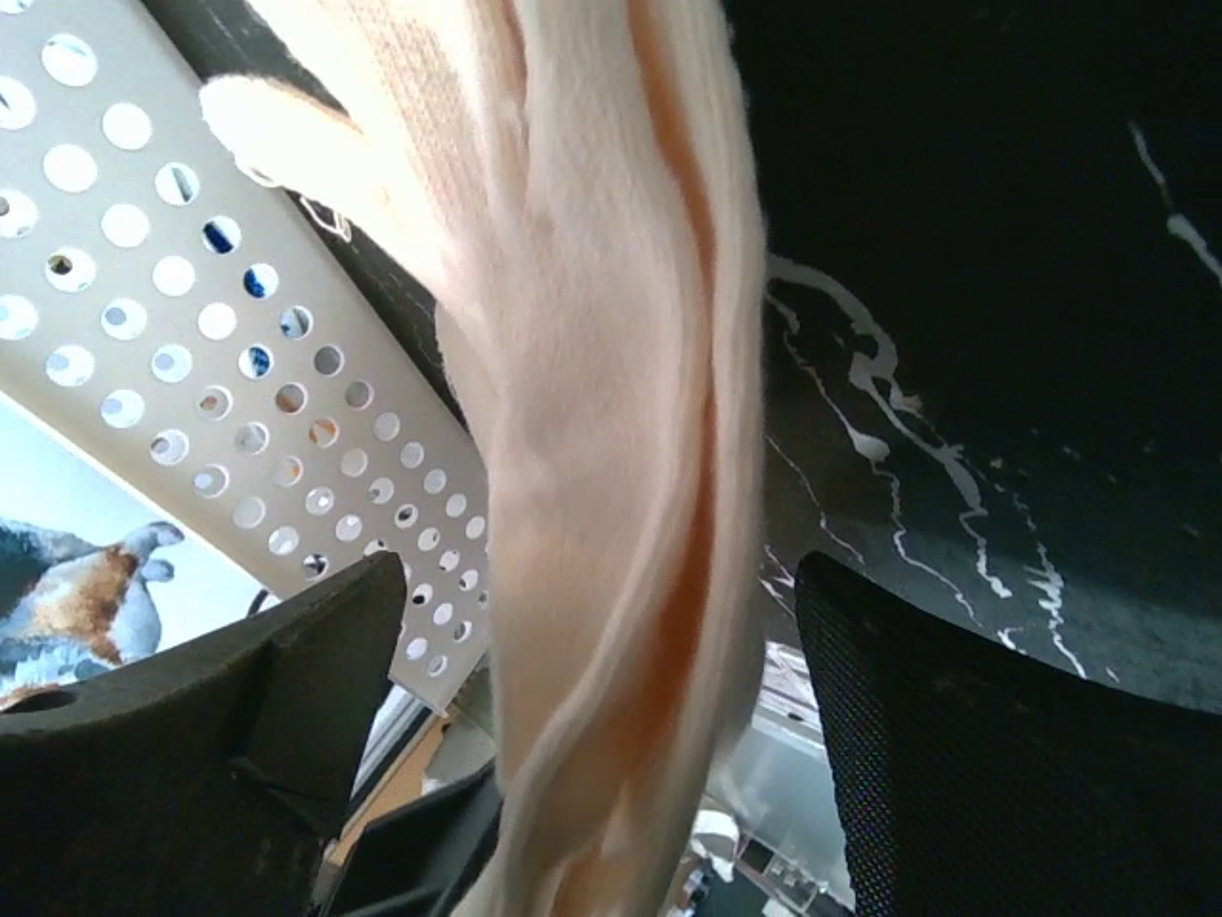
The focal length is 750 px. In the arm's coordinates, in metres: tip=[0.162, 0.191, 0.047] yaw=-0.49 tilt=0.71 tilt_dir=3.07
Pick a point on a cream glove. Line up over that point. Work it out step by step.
Cream glove: pixel (631, 524)
Going straight down, the gripper lands at: (706, 435)
Offset right in the picture ≈ 0.009 m (measured parallel to the ground, though from here the point appears left of the landing spot)
Offset up in the picture ≈ 0.045 m (measured parallel to the ground, though from here the point appears below the landing spot)
Picture right, in the arm's axes = (cos(yaw), sin(yaw)) = (cos(-0.49), sin(-0.49)) = (0.882, -0.471)
Picture up, in the arm's axes = (-sin(yaw), cos(yaw)) = (0.471, 0.882)
Move = offset right · picture right + offset up · picture up = 0.009 · (0.882, -0.471) + 0.045 · (0.471, 0.882) = (0.029, 0.035) m
Goal = tip + move = (0.162, 0.191) + (0.029, 0.035) = (0.191, 0.226) m
Distance to move = √(0.029² + 0.035²) = 0.045 m
Lined up to begin with (within 0.02 m)? 0.045 ≥ 0.02, so no
